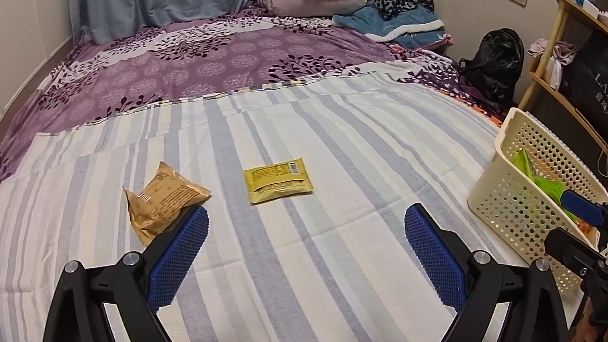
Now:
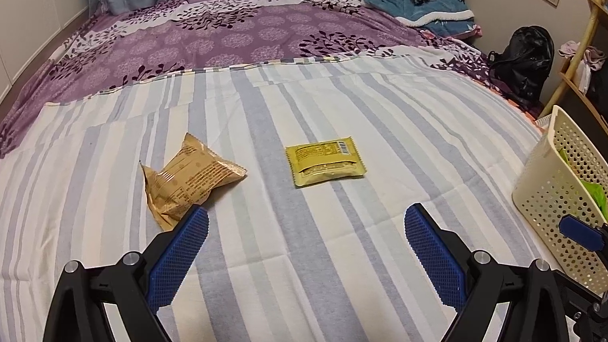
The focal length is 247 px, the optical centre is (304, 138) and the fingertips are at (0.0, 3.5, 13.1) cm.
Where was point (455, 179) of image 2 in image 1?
[403, 190]
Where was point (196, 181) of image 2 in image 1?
[167, 201]
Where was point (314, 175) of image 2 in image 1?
[266, 193]
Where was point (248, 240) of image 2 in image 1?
[212, 249]
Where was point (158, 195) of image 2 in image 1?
[138, 214]
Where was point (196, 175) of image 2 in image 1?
[168, 197]
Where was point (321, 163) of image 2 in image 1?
[272, 182]
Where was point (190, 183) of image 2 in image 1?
[163, 203]
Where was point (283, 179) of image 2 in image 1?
[241, 198]
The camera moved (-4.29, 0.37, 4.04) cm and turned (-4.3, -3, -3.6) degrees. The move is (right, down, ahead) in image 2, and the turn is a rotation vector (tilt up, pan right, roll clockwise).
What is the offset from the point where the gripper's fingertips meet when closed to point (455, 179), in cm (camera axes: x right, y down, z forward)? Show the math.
Same point in image 1: (403, 190)
Lens distortion: too large to triangulate
Depth by eye ≈ 26.1 cm
Right of the camera ≈ 18.6 cm
Down from the camera ≈ 5.2 cm
From the fingertips = (right, down, depth) - fingertips = (18.6, 5.2, 26.1) - (0.0, 3.5, 13.1) = (18.6, 1.7, 13.0) cm
Would the fingertips close on that exact spot? no
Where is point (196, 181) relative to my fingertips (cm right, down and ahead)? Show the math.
Same point in image 1: (167, 201)
Lens distortion: too large to triangulate
Depth by eye ≈ 20.8 cm
Right of the camera ≈ -9.9 cm
Down from the camera ≈ 4.0 cm
From the fingertips = (right, down, depth) - fingertips = (-9.9, 4.0, 20.8) - (0.0, 3.5, 13.1) = (-9.9, 0.5, 7.7) cm
Would the fingertips close on that exact spot? no
